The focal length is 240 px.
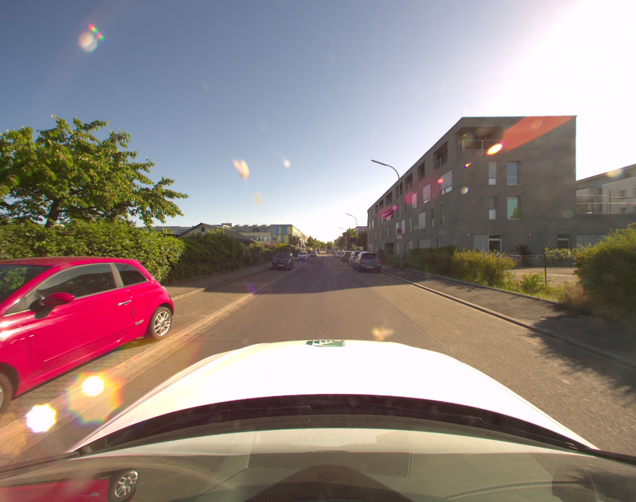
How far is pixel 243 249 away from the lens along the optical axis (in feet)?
61.7

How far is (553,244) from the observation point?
24514mm

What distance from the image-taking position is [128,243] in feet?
25.7

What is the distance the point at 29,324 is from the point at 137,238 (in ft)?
23.1

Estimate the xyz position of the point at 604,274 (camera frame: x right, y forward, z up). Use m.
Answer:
(6.34, 5.35, -0.55)

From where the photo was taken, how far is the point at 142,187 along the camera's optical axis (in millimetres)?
8877

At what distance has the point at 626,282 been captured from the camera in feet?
16.3

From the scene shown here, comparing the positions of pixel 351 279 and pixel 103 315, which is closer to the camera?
pixel 103 315

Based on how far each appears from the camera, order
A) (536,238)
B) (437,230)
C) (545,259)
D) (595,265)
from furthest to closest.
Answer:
(437,230), (536,238), (545,259), (595,265)

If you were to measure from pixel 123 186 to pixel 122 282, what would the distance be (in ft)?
21.9

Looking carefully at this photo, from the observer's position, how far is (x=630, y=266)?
16.0 ft

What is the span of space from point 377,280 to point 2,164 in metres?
13.2

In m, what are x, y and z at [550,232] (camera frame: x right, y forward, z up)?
(23.52, 24.53, 1.73)

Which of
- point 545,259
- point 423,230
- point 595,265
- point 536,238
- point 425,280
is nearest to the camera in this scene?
point 595,265

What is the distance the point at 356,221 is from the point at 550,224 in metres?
29.2

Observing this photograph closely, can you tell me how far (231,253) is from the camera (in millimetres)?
16157

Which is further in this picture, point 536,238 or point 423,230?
point 423,230

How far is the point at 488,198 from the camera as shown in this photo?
2459 centimetres

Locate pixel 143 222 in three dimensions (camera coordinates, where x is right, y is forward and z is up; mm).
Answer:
(-6712, 8928, 1005)

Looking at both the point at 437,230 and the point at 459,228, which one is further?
the point at 437,230

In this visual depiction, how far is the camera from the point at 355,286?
10317 millimetres

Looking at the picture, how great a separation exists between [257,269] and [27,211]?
11.6m

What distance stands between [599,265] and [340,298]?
6244mm
